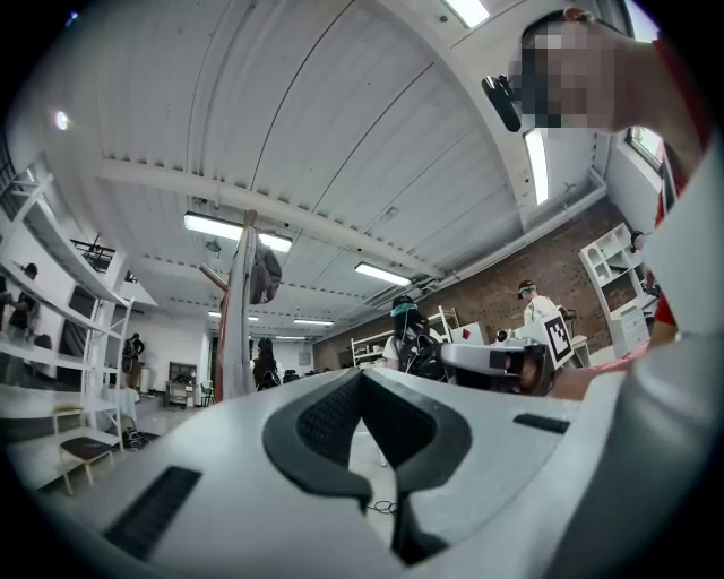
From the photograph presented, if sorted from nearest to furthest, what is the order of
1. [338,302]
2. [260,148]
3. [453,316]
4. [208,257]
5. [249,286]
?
[249,286] < [260,148] < [208,257] < [453,316] < [338,302]

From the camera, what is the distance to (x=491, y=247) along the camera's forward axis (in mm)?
3004

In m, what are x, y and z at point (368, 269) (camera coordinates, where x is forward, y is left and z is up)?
(2.626, -0.086, 0.284)

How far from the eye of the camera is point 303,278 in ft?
10.878

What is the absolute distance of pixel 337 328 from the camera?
5417 mm

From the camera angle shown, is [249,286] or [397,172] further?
[397,172]

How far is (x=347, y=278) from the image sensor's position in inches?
139.26

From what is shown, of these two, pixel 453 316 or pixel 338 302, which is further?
pixel 338 302

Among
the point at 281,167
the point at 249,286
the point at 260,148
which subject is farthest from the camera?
the point at 281,167

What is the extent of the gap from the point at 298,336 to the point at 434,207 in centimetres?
502.8

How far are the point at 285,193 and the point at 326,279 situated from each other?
1.996 meters

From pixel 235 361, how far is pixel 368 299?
13.990 feet

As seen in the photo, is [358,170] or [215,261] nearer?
[358,170]

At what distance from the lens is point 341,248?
8.613 feet

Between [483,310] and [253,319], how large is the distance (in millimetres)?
5910

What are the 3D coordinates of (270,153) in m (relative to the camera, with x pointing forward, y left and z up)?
(1.220, 0.847, 1.248)

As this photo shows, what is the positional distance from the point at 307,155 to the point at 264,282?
1502 millimetres

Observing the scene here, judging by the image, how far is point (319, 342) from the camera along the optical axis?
19.353 feet

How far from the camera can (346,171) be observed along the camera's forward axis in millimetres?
1537

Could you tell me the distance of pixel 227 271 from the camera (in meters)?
2.735

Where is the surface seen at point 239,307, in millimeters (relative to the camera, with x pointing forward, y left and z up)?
(300, 249, -39)

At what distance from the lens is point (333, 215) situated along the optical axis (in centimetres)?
206.8

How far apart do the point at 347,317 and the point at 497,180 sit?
4.618 meters
